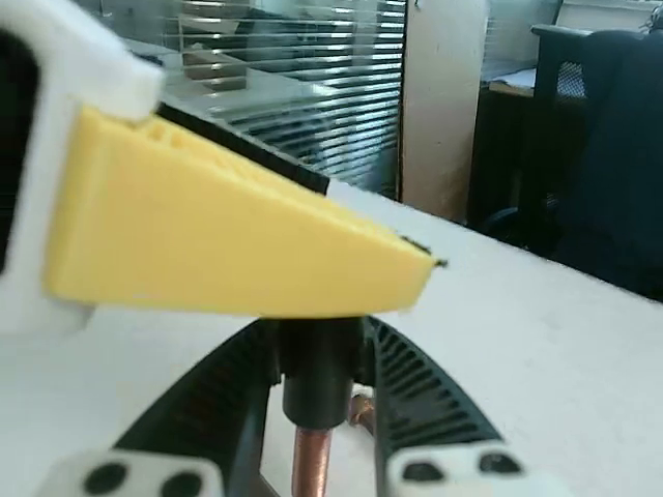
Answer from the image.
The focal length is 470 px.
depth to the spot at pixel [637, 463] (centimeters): 24.0
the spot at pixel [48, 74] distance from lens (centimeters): 6.3
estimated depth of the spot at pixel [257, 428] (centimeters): 9.5
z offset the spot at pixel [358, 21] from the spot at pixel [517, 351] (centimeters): 85.6
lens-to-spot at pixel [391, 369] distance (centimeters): 10.4
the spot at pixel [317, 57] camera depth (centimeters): 112.4
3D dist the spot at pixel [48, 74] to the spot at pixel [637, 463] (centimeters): 29.3
